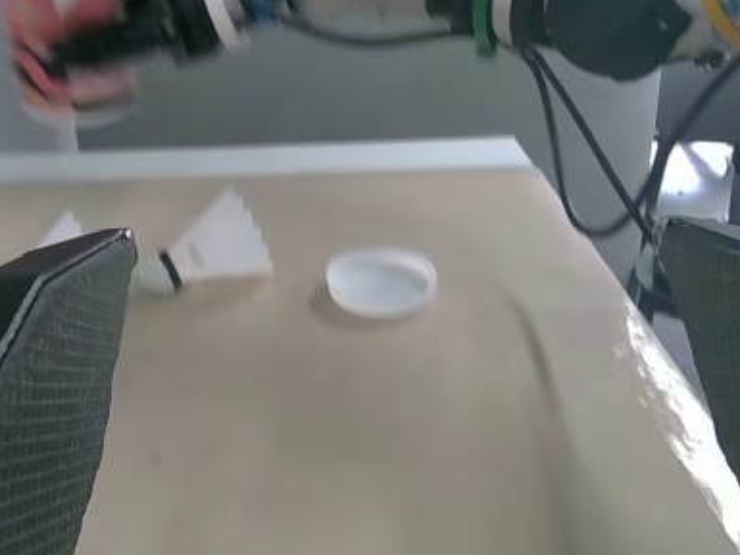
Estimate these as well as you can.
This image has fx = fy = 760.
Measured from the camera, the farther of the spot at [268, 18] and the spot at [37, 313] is the spot at [268, 18].
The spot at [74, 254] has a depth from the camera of 3.2 inches.
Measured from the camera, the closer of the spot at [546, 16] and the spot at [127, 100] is the spot at [546, 16].
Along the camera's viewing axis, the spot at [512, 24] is 15.8 inches out.
